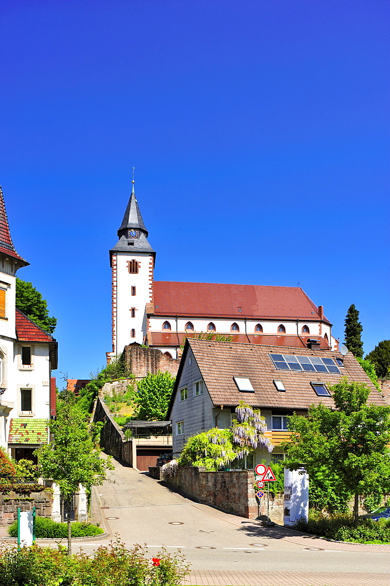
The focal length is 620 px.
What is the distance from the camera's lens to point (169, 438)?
44.8 m

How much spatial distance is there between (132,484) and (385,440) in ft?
55.8

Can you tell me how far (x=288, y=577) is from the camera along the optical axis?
45.6 ft

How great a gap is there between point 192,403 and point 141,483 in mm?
5289

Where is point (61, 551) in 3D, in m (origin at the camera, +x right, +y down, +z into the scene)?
(-2.59, 5.02, 12.16)

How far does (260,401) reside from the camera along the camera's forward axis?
31219mm

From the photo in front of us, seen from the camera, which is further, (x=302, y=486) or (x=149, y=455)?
(x=149, y=455)

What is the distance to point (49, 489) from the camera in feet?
72.2

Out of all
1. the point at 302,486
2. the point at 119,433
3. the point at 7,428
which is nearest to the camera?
the point at 302,486

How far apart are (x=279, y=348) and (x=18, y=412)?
15.8 meters

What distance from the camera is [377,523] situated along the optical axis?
21328 mm

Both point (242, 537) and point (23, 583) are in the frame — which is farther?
point (242, 537)

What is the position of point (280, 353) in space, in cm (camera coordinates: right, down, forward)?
(497, 351, 3619)

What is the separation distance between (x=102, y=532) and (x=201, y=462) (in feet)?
31.4

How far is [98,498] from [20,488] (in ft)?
25.2

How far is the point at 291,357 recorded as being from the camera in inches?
1417

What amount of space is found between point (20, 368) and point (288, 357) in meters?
15.0

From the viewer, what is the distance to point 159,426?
45.1 m

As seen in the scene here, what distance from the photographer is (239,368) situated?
109ft

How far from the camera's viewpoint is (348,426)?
68.9ft

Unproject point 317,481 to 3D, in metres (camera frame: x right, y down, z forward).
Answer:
(5.07, 7.81, 25.83)

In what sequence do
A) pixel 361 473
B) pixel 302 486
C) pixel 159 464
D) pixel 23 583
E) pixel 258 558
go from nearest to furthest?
pixel 23 583
pixel 258 558
pixel 361 473
pixel 302 486
pixel 159 464

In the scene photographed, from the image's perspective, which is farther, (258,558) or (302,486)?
(302,486)
